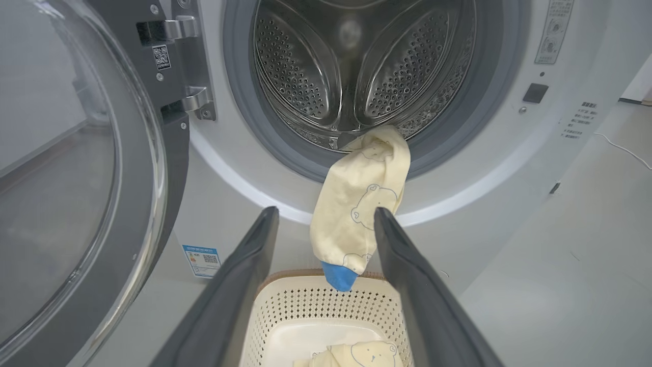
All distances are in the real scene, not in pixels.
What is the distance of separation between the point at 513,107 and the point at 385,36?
34.1 cm

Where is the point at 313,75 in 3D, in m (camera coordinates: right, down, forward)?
(-0.027, -0.248, 0.610)

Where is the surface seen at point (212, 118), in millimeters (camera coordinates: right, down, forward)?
(-143, -75, 320)

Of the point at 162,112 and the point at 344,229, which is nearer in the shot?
the point at 162,112

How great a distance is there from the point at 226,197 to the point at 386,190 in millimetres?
238

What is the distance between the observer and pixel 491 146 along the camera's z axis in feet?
1.078

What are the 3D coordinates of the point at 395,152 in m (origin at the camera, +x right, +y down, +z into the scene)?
(0.101, -0.034, 0.357)

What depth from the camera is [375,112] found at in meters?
0.650

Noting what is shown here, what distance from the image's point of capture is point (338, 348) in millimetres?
409

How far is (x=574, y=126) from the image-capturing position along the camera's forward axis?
0.288 m

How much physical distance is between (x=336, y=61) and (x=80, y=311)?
1.947 ft

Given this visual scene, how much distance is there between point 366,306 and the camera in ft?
1.572

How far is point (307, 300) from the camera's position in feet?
1.539

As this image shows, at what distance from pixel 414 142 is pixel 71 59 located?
0.371 meters

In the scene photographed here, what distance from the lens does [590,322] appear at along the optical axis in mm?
548

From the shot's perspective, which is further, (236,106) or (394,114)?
(394,114)

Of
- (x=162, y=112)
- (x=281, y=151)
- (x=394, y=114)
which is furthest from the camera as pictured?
(x=394, y=114)

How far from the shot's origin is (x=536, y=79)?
276mm

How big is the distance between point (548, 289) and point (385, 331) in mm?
481

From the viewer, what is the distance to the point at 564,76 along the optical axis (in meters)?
0.268

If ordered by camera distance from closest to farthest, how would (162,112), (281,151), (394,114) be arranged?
1. (162,112)
2. (281,151)
3. (394,114)

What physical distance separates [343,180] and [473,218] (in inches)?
8.47

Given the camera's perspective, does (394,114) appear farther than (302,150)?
Yes
